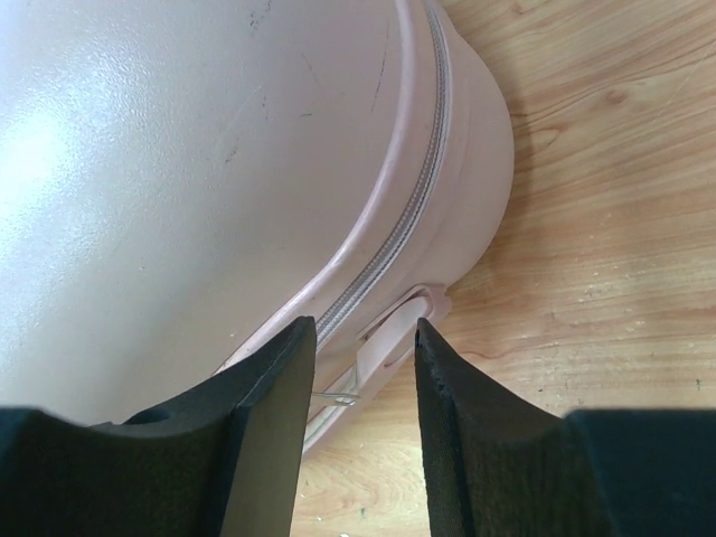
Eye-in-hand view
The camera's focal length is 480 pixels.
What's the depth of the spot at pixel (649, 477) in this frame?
30 millimeters.
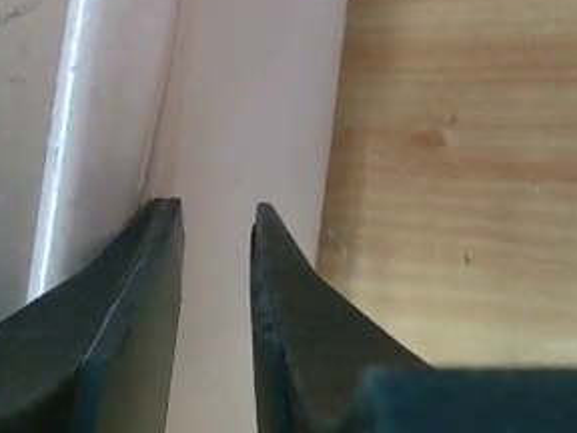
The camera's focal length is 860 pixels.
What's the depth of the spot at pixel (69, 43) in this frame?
122 millimeters.
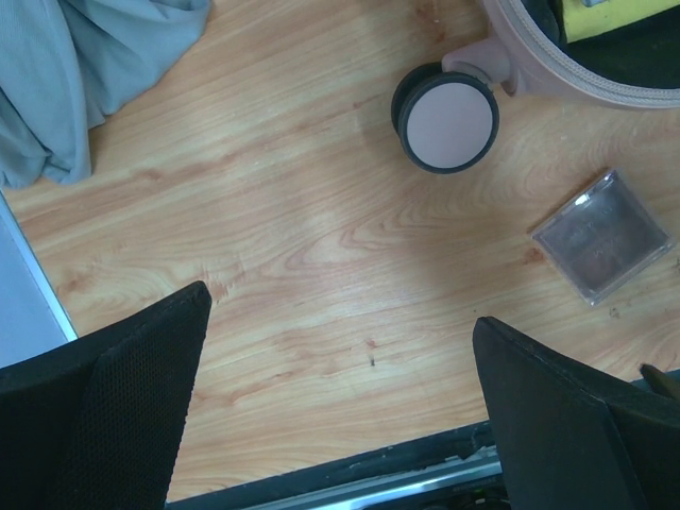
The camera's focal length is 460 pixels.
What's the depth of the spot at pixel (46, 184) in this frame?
328 millimeters.
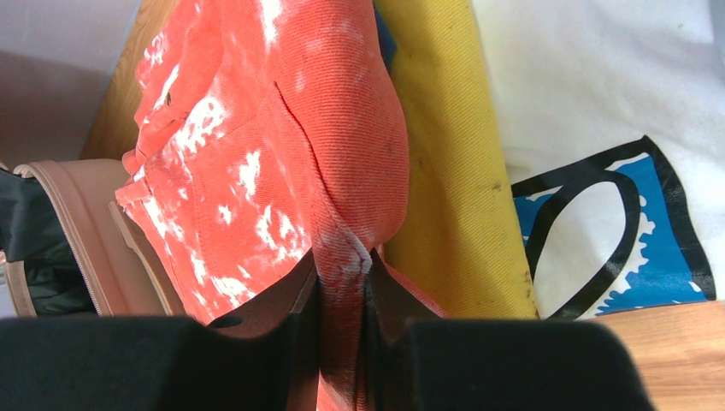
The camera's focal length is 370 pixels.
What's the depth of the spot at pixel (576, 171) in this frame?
164 millimeters.
